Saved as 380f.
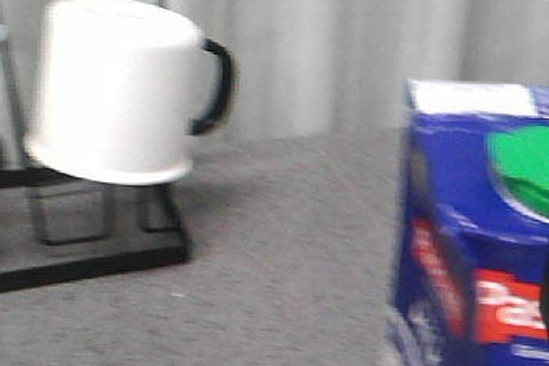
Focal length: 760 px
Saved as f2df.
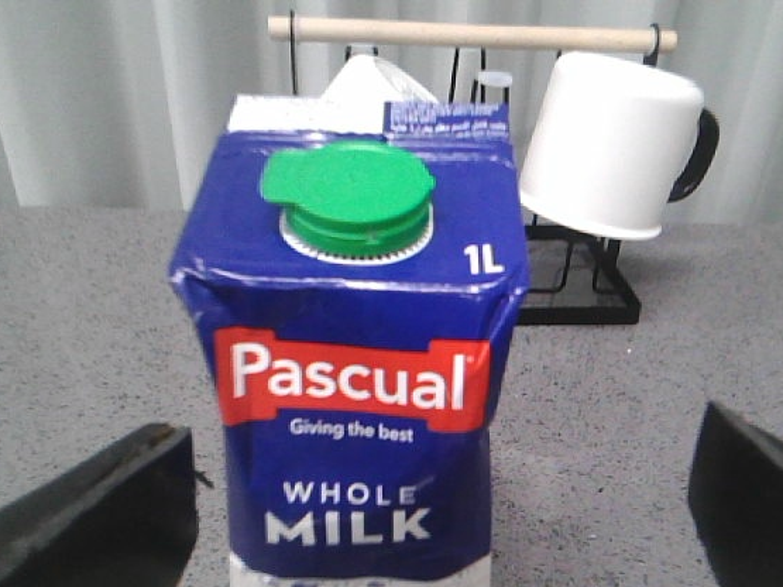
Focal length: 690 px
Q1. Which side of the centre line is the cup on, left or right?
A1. right

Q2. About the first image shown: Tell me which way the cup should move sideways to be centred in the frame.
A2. right

